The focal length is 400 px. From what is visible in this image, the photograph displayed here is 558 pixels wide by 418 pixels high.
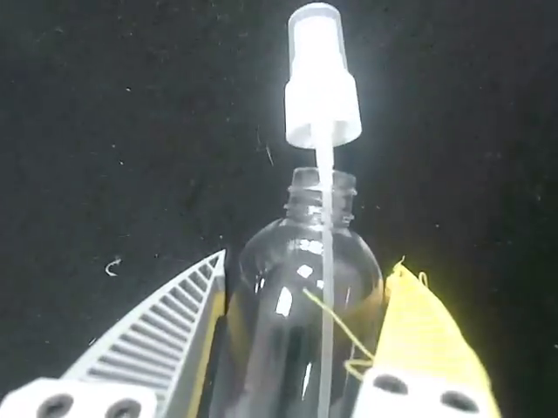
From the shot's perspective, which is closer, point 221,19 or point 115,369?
point 115,369

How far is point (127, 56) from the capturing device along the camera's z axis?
15.0 cm

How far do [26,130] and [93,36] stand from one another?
46 millimetres

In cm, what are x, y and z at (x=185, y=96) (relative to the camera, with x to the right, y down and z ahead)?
(-3.1, -4.0, 14.6)

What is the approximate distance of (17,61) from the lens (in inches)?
6.23

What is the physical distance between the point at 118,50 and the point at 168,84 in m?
0.025

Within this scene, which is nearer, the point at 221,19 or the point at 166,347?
the point at 166,347

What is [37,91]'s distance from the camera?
0.157m

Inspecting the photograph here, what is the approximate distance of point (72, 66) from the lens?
0.507 ft

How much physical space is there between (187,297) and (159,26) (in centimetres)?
10.2

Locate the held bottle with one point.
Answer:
(301, 340)

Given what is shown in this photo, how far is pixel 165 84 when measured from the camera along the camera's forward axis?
0.485 ft

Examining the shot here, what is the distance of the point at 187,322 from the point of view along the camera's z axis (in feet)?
0.319

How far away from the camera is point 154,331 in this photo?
9.3 centimetres

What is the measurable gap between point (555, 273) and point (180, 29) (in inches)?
6.07

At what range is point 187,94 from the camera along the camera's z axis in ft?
0.480

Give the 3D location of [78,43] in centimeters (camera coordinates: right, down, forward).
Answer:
(-7.4, -6.2, 15.4)
